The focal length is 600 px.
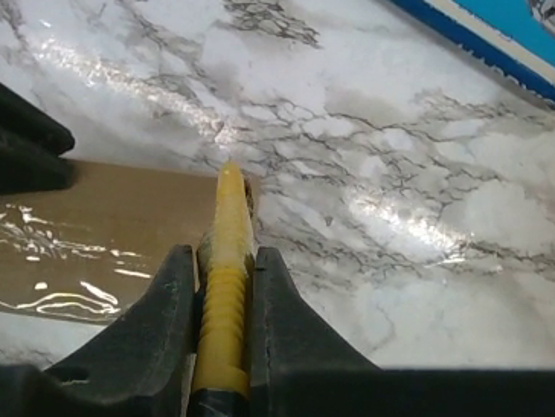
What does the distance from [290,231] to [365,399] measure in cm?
36.9

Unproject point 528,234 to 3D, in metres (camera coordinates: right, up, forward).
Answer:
(0.170, -0.017, 0.412)

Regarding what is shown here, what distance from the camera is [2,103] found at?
19.4 centimetres

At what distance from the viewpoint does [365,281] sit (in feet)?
1.347

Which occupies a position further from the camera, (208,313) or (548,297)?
(548,297)

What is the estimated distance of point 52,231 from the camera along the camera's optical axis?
0.213 meters

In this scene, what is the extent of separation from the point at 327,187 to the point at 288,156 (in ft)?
0.109

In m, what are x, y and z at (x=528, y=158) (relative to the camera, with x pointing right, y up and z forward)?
(0.170, 0.034, 0.411)

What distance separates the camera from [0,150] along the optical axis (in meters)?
0.187

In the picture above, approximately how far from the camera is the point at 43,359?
16.03 inches

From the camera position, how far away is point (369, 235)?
0.410 meters

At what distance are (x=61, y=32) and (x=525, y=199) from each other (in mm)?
337

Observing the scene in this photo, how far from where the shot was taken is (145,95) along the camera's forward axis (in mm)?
405

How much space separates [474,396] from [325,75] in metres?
0.382

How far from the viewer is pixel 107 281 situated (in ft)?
0.701

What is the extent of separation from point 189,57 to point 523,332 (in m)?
0.294

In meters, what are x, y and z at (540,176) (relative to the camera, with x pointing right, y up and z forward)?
(0.179, 0.022, 0.412)

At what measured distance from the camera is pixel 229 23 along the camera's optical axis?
40.5 cm

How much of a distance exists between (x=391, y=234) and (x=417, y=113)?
0.084 metres

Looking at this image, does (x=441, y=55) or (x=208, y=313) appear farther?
(x=441, y=55)

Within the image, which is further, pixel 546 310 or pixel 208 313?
pixel 546 310
